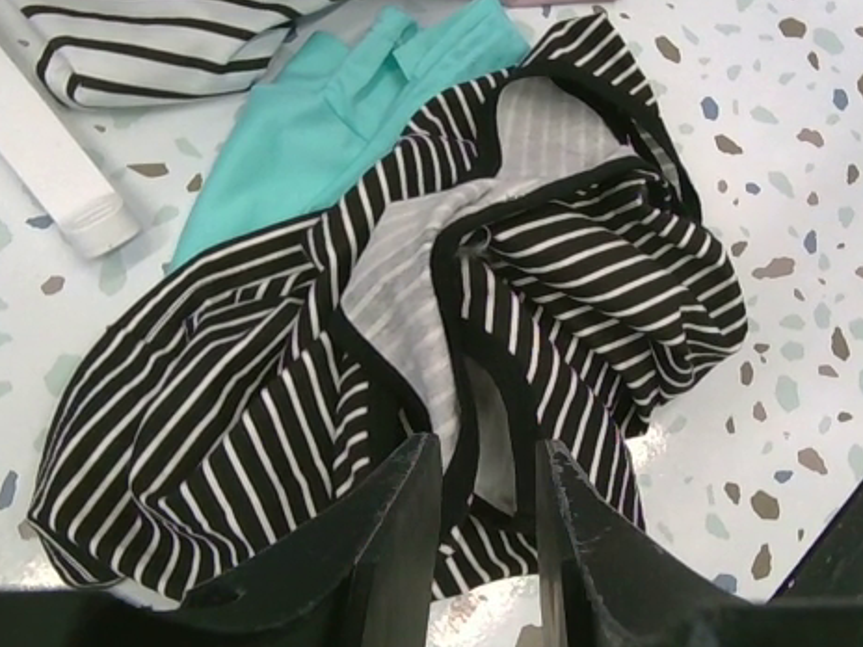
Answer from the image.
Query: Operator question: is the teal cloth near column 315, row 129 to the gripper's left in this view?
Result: Yes
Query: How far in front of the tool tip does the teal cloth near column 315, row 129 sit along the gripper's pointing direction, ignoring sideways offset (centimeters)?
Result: About 24.0 centimeters
